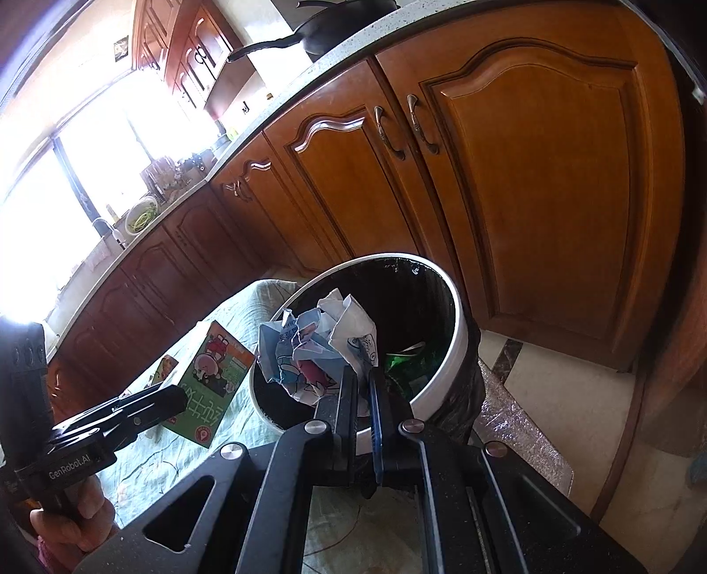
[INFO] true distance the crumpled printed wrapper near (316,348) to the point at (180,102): 90.3 inches
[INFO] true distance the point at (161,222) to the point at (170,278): 12.7 inches
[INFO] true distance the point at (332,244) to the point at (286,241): 13.7 inches
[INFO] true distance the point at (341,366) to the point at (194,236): 60.2 inches
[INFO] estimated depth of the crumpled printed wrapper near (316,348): 5.1 inches
